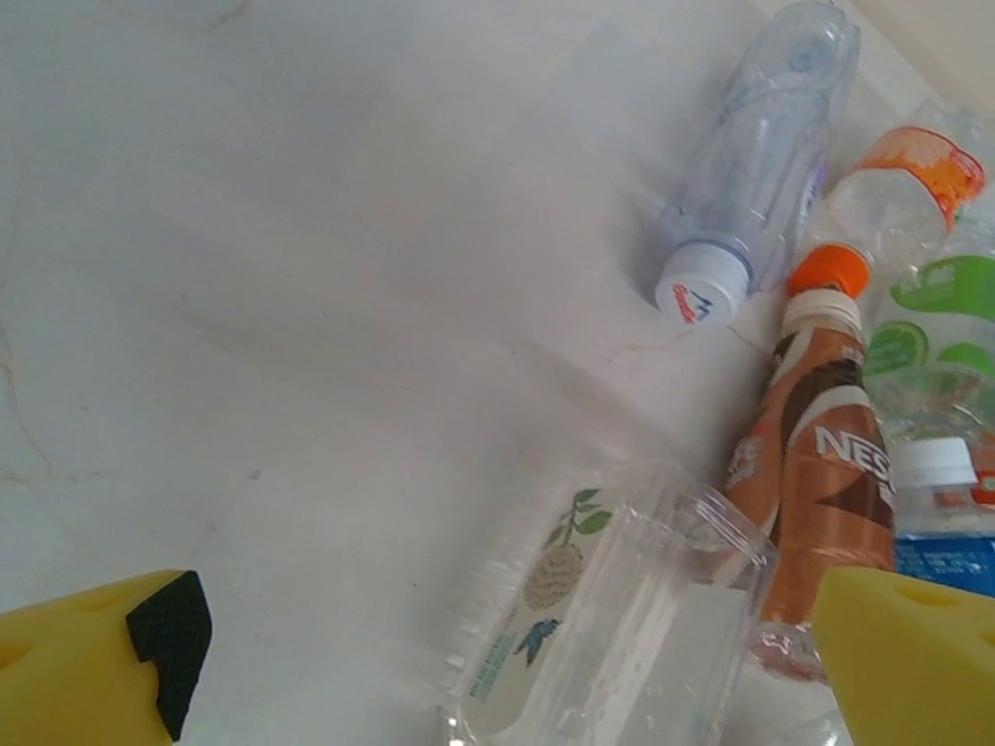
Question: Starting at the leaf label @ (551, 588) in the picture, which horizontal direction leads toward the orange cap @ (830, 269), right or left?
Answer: right

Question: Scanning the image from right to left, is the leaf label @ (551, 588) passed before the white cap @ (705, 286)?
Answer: no

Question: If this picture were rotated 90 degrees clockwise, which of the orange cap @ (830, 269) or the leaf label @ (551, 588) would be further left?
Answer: the leaf label

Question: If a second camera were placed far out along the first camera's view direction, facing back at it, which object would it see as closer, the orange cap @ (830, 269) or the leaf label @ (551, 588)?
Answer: the orange cap

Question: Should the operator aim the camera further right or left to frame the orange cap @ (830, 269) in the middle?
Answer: right

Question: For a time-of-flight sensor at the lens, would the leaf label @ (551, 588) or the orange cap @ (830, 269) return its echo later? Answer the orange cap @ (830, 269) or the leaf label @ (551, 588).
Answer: the orange cap

